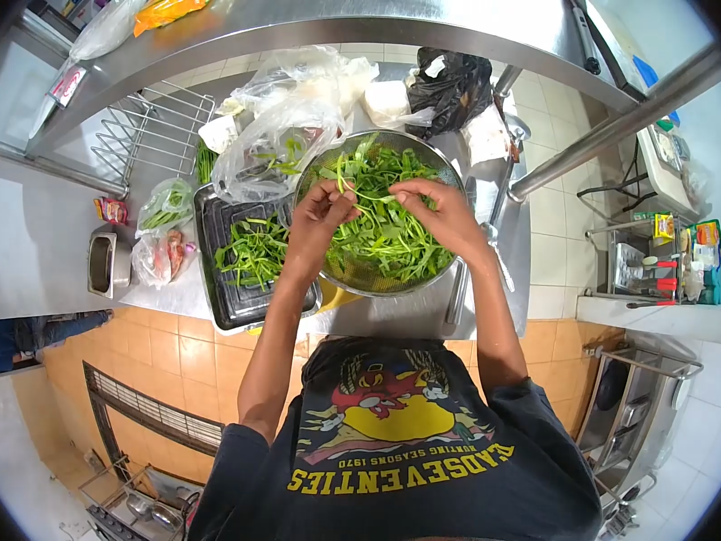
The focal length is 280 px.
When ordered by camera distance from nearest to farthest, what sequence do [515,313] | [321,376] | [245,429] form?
1. [245,429]
2. [321,376]
3. [515,313]

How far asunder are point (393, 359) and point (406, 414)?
0.150 metres

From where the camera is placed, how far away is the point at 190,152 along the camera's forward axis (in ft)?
1.926

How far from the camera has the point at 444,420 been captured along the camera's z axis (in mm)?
284

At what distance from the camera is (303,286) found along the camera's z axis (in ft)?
1.141

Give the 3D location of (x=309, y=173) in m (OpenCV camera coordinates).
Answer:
(-0.093, -0.176, 0.478)

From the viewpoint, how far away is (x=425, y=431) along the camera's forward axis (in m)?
0.263

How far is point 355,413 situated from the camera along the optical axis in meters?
0.319

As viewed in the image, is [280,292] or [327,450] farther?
[280,292]

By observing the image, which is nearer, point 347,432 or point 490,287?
point 347,432

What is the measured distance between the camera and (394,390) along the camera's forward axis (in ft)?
1.202

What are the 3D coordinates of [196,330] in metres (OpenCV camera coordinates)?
(-1.013, 0.371, 1.472)

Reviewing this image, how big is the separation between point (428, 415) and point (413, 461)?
0.281ft

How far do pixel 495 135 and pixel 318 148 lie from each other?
0.374 meters

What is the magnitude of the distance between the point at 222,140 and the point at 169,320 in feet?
4.844

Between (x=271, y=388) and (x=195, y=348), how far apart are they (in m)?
1.498

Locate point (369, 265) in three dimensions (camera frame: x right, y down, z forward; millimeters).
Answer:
(17, -9, 548)

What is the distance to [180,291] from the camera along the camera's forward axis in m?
0.599

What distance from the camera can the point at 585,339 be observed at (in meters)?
1.333

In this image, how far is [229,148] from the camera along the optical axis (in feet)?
1.394

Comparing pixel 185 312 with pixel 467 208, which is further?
pixel 185 312

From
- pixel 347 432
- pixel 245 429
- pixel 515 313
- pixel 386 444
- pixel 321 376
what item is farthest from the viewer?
pixel 515 313

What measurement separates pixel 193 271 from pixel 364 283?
425 mm
